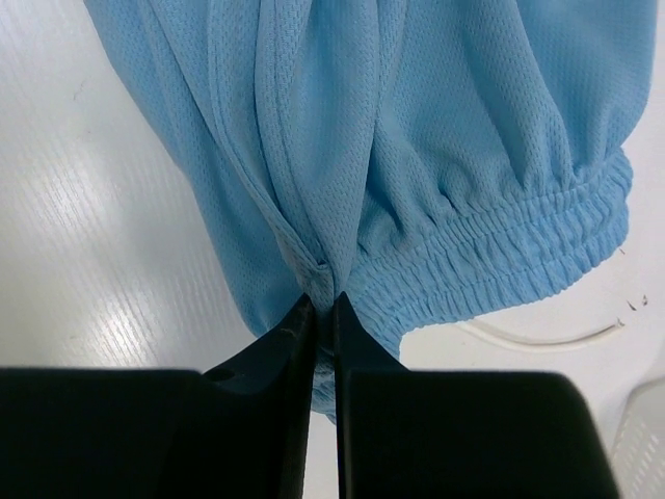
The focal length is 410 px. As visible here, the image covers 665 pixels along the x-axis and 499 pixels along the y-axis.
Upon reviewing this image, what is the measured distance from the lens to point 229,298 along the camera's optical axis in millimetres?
197

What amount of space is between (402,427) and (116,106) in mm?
160

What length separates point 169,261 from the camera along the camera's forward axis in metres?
0.18

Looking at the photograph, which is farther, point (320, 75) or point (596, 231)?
point (596, 231)

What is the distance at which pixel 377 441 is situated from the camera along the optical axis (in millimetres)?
30

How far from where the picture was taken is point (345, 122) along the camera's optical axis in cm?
15.2

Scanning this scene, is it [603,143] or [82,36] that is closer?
[82,36]

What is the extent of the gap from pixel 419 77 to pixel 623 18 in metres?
0.09

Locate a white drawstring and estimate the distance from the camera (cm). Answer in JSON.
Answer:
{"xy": [542, 345], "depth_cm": 27.8}

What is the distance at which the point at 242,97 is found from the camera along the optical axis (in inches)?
5.69

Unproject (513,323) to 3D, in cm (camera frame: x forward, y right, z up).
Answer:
(26.0, 11.0, -5.0)

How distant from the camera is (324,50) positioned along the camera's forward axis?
15.1 cm

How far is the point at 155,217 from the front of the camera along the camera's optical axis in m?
0.17

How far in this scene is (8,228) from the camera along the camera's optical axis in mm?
156

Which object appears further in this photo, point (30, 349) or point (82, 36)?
point (30, 349)

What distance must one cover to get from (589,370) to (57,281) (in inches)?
13.67

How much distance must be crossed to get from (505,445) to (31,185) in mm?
182

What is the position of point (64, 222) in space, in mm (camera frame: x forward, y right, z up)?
(161, -111, 9)
